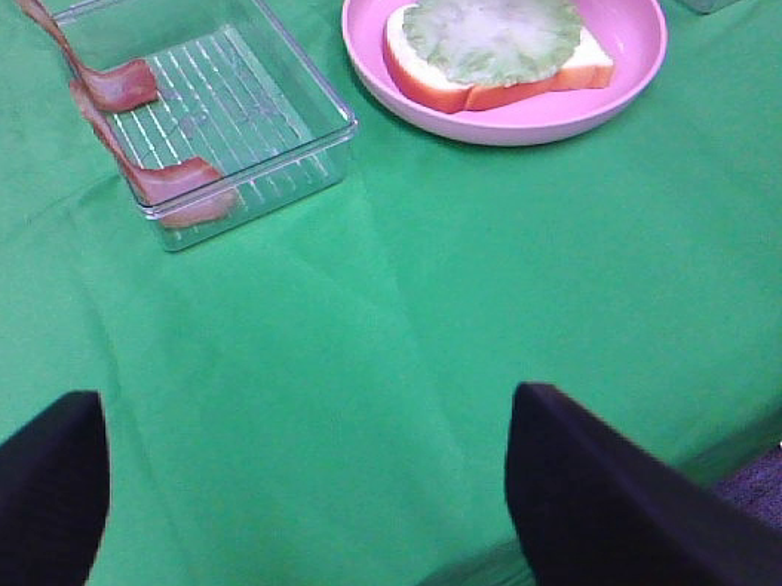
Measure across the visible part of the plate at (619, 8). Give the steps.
Physical size ≈ 20.6 cm
Edges: (342, 13), (662, 58)
Size in pixels = √((662 − 342)² + (58 − 13)²) = 323 px
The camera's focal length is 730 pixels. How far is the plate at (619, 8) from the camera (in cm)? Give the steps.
Depth = focal length × physical size ÷ size in pixels = 730 × 20.6 ÷ 323 = 46.6 cm
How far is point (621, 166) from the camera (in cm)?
45.2
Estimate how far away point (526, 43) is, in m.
0.48
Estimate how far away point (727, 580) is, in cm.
6.6
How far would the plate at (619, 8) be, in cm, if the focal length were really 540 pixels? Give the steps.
Depth = focal length × physical size ÷ size in pixels = 540 × 20.6 ÷ 323 = 34.4 cm
